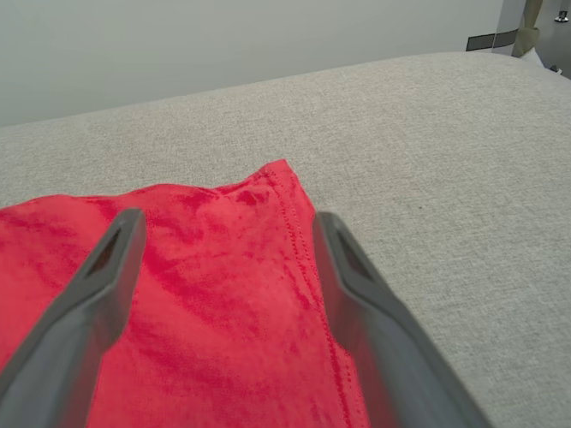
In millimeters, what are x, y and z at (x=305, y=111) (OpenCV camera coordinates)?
(15, -81, 333)

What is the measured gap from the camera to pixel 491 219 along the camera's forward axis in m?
0.24

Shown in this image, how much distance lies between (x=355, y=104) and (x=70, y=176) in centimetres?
22.3

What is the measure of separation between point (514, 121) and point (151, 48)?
427mm

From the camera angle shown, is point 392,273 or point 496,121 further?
point 496,121

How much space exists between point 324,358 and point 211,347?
4.6 cm

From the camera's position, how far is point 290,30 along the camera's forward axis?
21.57 inches

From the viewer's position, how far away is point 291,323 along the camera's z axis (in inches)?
7.33

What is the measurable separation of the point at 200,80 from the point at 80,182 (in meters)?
0.34

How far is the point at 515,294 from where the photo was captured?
0.663 feet

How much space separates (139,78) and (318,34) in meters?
0.25

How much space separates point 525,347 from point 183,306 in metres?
0.14

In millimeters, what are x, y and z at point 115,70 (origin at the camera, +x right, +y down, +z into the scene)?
(-234, -198, 540)

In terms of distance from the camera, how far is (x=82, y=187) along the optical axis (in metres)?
0.27

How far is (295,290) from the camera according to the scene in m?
0.20

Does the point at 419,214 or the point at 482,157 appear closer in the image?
the point at 419,214

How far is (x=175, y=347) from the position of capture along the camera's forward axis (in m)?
0.18

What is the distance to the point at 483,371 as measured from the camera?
0.18 m

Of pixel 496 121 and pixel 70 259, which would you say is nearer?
pixel 70 259

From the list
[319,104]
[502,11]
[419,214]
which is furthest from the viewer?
[502,11]

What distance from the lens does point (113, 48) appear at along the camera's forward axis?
519 mm

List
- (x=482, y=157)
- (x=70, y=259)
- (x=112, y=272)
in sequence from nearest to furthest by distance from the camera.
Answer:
(x=112, y=272) → (x=70, y=259) → (x=482, y=157)

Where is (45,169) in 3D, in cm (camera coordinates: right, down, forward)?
(-17.8, -3.3, 28.8)
